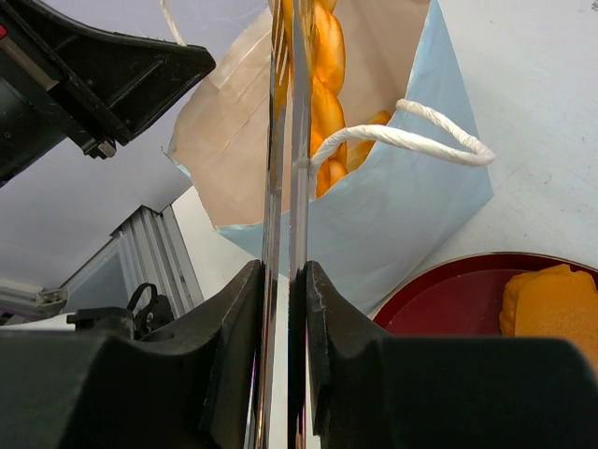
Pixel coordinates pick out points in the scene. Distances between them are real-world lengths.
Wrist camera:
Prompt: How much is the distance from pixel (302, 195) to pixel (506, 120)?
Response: 396 millimetres

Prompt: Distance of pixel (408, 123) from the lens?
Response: 214 millimetres

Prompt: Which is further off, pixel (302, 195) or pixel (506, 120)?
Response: pixel (506, 120)

